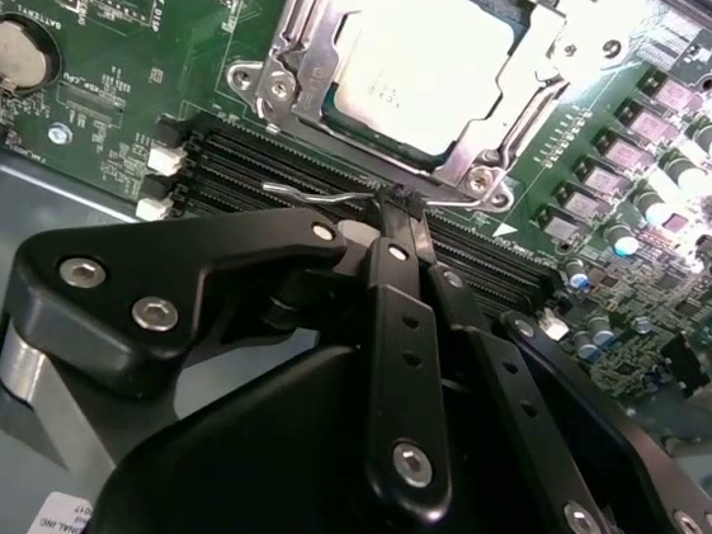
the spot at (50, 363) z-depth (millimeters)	68
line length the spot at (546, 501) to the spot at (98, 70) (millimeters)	169
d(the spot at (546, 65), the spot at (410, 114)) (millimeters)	41
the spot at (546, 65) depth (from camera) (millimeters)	141
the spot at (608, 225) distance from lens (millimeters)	176
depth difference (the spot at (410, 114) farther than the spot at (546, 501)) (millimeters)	82
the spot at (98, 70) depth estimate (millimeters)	157
